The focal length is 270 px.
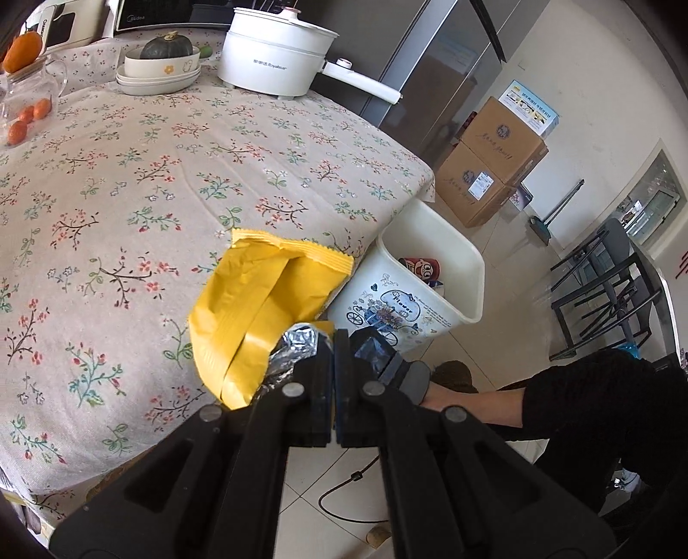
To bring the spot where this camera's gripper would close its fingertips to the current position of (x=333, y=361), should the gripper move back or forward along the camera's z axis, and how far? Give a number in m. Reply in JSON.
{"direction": "back", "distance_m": 0.033}

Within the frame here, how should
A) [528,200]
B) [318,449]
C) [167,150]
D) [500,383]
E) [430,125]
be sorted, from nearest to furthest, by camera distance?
[167,150], [318,449], [500,383], [430,125], [528,200]

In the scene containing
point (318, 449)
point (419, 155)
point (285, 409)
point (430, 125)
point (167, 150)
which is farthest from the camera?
point (419, 155)

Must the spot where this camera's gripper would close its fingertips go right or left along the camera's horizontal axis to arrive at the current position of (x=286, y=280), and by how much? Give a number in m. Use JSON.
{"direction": "left", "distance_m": 0.023}

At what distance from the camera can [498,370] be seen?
2.368 ft

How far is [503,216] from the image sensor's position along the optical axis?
5.397 feet

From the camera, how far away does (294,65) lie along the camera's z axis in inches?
15.34

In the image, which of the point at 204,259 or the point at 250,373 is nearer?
the point at 250,373

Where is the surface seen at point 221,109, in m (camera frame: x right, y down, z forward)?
(-0.182, -0.264, 0.347)

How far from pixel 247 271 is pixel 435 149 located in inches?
52.27

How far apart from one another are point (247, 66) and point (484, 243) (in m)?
1.27

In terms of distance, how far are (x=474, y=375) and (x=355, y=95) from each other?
89.1 cm

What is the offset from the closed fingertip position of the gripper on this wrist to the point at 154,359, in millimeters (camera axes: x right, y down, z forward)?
(-113, 22, 3)

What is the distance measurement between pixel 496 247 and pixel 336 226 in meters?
1.32

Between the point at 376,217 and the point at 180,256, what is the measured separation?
22.6 cm

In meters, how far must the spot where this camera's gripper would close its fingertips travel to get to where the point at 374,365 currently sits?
0.23

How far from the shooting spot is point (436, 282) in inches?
22.03

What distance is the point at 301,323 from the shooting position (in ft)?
0.39

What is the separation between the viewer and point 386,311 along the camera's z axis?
449mm

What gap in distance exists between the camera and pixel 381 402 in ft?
0.24

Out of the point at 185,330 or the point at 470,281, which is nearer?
the point at 185,330

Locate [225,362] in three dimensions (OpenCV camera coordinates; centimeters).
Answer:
(-4.9, 4.2, 10.8)

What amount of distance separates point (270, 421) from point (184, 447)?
2.7 centimetres

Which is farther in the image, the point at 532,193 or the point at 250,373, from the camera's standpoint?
the point at 532,193

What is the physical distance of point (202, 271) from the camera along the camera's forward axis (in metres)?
0.19

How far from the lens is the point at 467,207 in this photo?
114.3cm

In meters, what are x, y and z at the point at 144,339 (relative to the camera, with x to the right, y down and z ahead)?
(-0.123, 0.045, 0.138)
